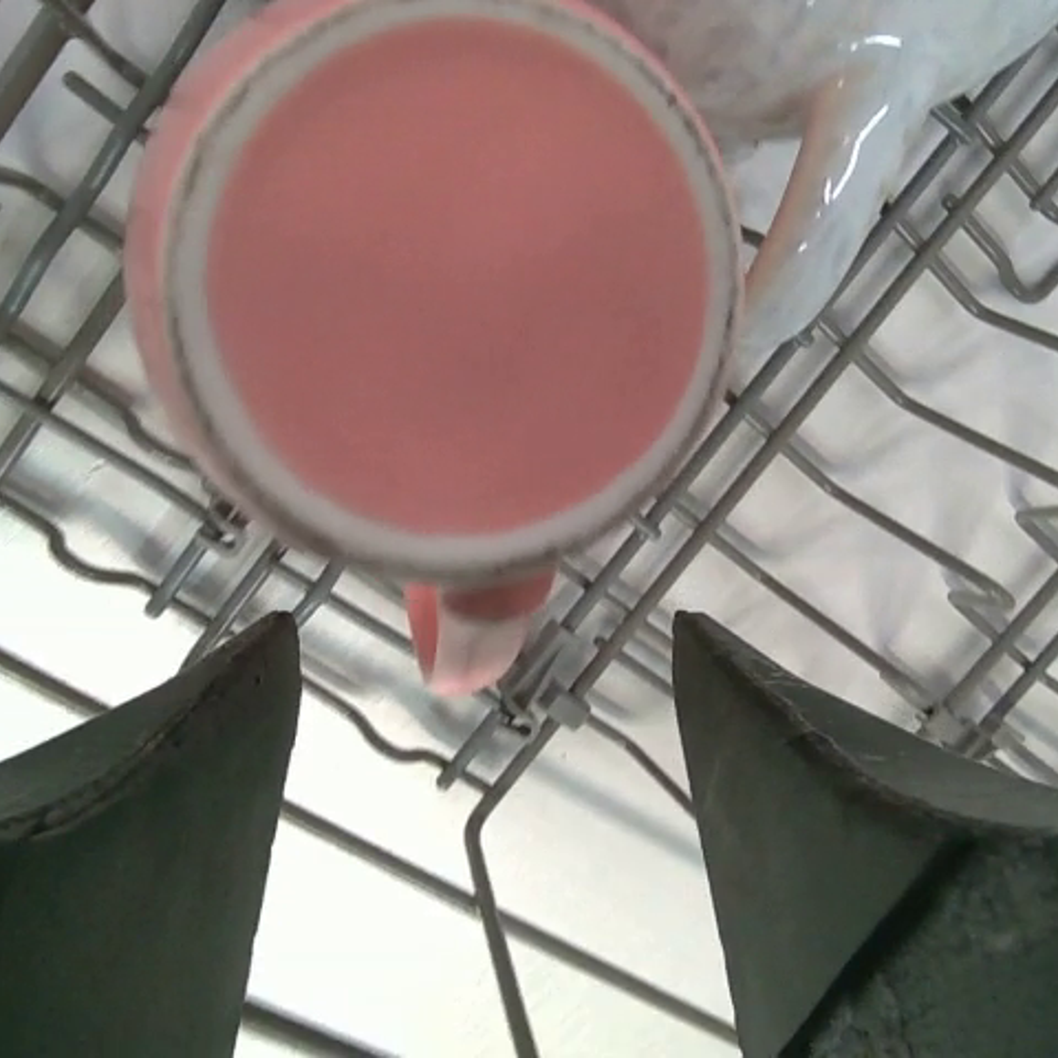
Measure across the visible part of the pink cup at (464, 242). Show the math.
Real size: about 6.3 cm
Endpoints: (230, 496), (643, 49)
Apparent size = sqrt((643 - 230)^2 + (496 - 49)^2) = 609 px
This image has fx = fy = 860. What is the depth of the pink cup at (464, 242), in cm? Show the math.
Distance from the camera = focal length * real size / apparent size = 860 * 6.3 / 609 = 8.9 cm
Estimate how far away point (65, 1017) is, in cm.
7.2
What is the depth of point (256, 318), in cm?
8.6
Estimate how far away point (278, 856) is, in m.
0.227
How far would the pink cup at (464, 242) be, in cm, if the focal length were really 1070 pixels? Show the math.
Distance from the camera = focal length * real size / apparent size = 1070 * 6.3 / 609 = 11.1 cm
